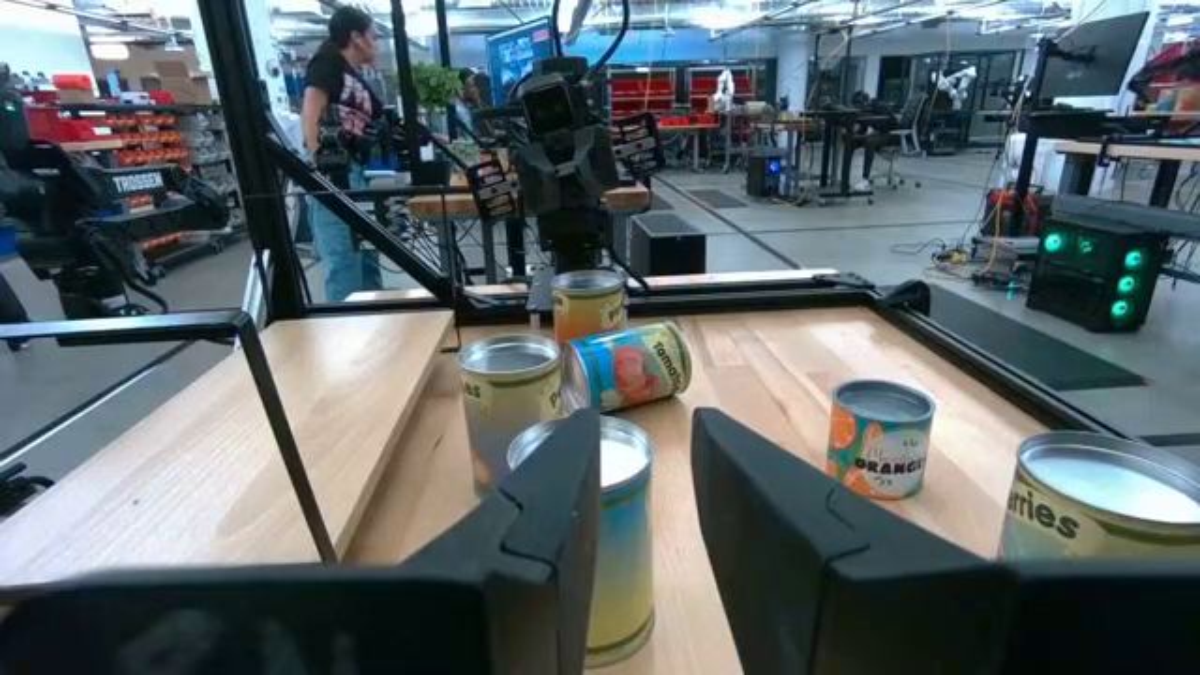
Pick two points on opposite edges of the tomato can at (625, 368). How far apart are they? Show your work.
Real size ≈ 6.1 cm
Endpoints: (618, 332), (632, 404)
Apparent size = sqrt((632 - 618)^2 + (404 - 332)^2) = 73 px
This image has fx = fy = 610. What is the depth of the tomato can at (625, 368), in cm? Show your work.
Distance from the camera = focal length * real size / apparent size = 610 * 6.1 / 73 = 51.0 cm
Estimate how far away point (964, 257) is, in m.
3.375
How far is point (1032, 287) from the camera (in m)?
2.870
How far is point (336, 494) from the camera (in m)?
0.349
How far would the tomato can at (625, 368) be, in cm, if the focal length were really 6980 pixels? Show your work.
Distance from the camera = focal length * real size / apparent size = 6980 * 6.1 / 73 = 583.3 cm
